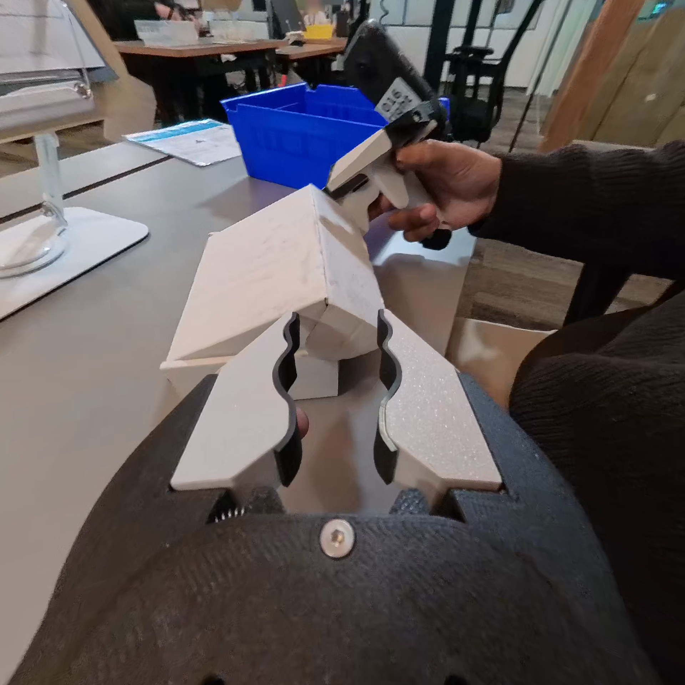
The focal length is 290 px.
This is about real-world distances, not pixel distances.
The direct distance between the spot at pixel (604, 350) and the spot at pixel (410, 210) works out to 8.2 inches.
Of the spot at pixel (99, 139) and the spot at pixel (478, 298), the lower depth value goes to the spot at pixel (478, 298).
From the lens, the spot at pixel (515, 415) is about 9.7 inches away.
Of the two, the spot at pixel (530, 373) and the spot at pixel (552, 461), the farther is the spot at pixel (530, 373).
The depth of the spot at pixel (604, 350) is 9.4 inches.
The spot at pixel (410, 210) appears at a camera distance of 11.2 inches.
